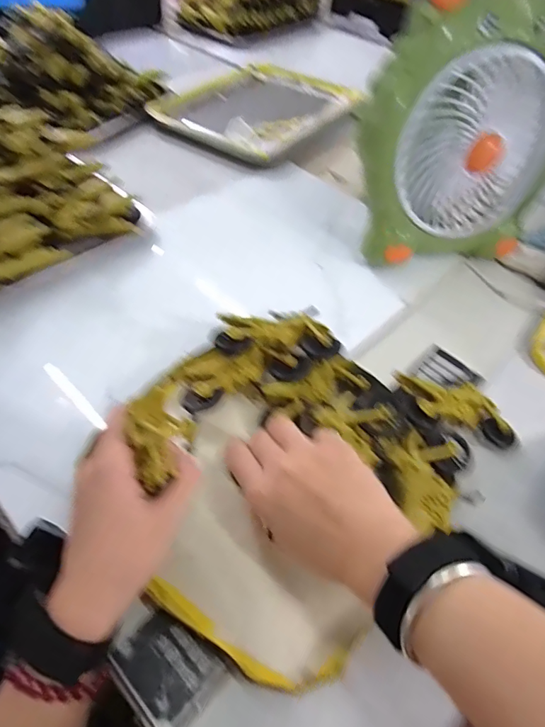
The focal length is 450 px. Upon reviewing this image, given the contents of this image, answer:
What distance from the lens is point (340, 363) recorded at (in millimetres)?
419

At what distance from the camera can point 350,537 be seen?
0.257 meters

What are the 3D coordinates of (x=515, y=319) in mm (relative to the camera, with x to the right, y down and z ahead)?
(274, -49, 506)

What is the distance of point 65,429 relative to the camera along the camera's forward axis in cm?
38.9

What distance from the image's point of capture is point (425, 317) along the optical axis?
0.502 metres

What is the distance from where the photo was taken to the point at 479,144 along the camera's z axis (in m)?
0.462

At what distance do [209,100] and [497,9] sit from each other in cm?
54.6

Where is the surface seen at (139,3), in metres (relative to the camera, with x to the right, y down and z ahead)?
(-0.298, -0.801, 1.002)

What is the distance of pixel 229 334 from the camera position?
1.358ft

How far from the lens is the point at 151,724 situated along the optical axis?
0.265 metres

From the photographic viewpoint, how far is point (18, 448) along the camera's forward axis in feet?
1.224

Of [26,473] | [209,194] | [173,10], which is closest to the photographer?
[26,473]

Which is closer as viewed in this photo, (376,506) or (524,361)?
(376,506)

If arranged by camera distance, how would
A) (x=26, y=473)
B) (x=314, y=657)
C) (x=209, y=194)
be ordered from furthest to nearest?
1. (x=209, y=194)
2. (x=26, y=473)
3. (x=314, y=657)

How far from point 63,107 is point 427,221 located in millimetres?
592

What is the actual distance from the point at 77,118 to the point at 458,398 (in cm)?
69.5

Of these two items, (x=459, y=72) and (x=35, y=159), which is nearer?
(x=459, y=72)

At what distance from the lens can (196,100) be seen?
2.647 feet

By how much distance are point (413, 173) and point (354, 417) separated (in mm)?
285

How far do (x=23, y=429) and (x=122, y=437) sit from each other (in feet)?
0.515

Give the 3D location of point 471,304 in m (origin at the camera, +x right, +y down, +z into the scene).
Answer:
(0.231, -0.068, 0.520)

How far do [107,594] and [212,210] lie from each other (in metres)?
0.480

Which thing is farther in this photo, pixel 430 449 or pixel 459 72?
pixel 459 72
